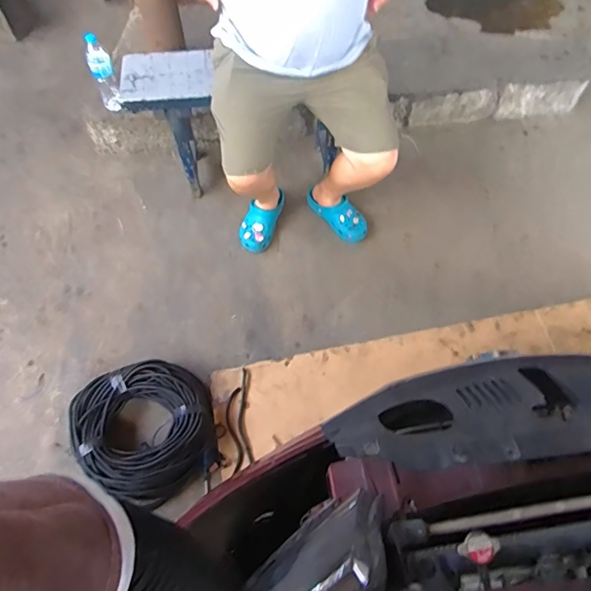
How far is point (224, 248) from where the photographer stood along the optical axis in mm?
1797

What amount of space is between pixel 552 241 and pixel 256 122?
1.335 metres

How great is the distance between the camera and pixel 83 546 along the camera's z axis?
28.6 centimetres

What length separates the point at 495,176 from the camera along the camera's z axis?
203.9cm

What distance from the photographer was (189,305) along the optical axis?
66.32 inches

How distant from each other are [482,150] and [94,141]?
170.7cm

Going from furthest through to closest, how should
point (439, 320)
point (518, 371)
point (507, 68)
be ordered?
point (507, 68)
point (439, 320)
point (518, 371)

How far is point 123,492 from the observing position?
1.198 m

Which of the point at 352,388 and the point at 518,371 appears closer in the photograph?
the point at 518,371

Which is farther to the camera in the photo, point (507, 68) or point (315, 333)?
point (507, 68)

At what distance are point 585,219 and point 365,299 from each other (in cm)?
109.6

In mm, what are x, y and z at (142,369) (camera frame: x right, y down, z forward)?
(-469, 227, 1409)

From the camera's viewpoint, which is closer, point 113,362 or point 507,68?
point 113,362

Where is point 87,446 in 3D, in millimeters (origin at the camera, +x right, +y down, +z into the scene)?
(-583, 422, 1287)

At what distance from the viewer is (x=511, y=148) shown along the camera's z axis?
2114 millimetres

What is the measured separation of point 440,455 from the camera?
80.0 cm

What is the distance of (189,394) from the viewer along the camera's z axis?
4.520 ft

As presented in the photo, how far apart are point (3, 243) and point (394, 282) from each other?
151.6cm

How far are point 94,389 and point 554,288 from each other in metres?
1.698

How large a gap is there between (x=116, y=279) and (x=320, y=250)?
79.1cm

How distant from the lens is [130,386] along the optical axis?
139.4cm

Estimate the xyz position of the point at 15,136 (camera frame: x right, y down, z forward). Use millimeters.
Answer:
(-1260, -715, 2068)

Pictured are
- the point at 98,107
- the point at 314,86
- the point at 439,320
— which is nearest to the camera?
the point at 314,86
